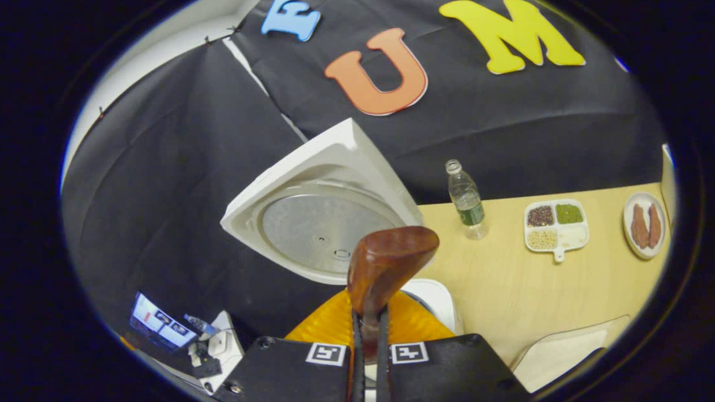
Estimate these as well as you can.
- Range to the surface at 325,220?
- 8.0 inches
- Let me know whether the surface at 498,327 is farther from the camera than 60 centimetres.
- no
